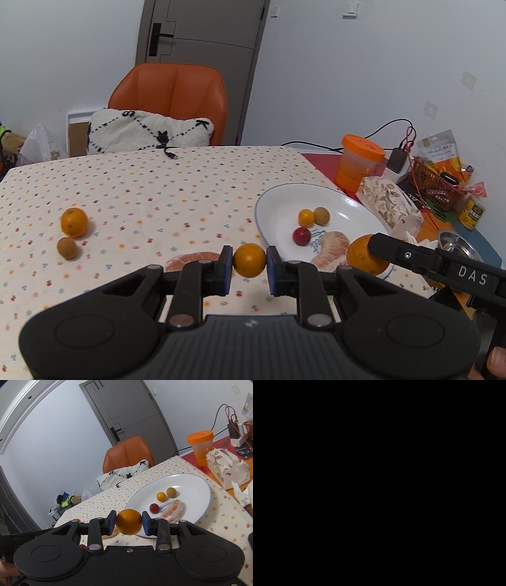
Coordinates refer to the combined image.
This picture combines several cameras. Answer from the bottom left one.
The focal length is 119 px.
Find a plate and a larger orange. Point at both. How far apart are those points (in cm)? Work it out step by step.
Plate: at (204, 491), depth ≈ 20.5 cm
Larger orange: at (129, 522), depth ≈ 12.1 cm
Offset across the image ≈ 15.3 cm
Depth offset = 20.5 − 12.1 = 8.4 cm
Total distance = √(offset across the image² + depth offset²) = √(15.3² + 8.4²) = 17.5 cm
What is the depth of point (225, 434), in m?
0.54
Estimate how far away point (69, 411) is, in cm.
133.2
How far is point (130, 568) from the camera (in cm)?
4.3
